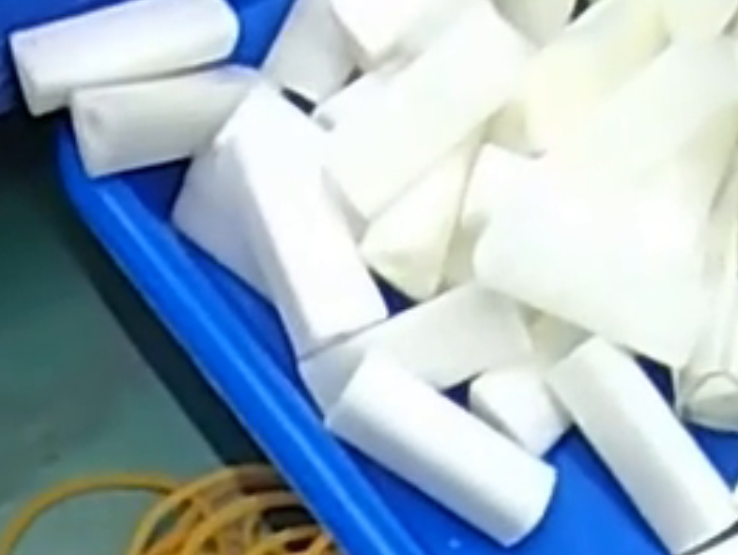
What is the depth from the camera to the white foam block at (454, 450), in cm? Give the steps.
Edges: (341, 384), (543, 520)
True span parallel to the image plane ≈ 4.8 cm
Apparent span = sqrt((543 - 341)^2 + (520 - 384)^2) = 244 px
Focal length ≈ 1640 px
Distance from the camera = focal length * true span / apparent span = 1640 * 4.8 / 244 = 32.3 cm
